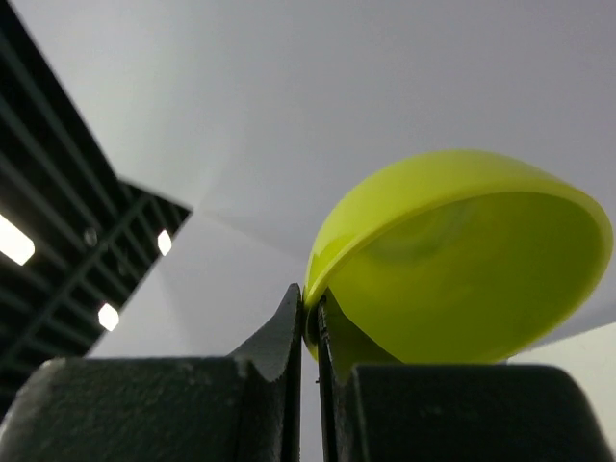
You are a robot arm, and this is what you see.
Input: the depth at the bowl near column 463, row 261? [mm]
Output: Approximately 182 mm
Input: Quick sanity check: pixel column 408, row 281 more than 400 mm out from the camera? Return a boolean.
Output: False
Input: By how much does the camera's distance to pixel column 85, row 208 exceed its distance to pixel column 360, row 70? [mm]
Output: Approximately 2427 mm
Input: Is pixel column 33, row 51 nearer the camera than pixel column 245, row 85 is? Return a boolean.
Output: False
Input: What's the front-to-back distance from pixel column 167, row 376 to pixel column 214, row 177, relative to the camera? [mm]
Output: Approximately 834 mm
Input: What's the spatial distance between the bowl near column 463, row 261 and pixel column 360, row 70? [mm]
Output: Approximately 383 mm
